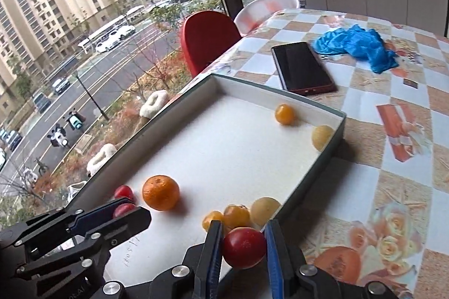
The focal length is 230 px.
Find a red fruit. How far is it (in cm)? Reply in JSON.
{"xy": [122, 208], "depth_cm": 16.1}
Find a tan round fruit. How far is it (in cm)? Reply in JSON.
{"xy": [264, 207], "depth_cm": 18.7}
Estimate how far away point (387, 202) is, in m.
0.18
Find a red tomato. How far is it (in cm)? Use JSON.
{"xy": [245, 245], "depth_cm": 10.5}
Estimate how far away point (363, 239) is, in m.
0.17
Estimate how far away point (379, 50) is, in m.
0.29
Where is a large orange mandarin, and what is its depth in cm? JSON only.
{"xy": [160, 190], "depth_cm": 21.1}
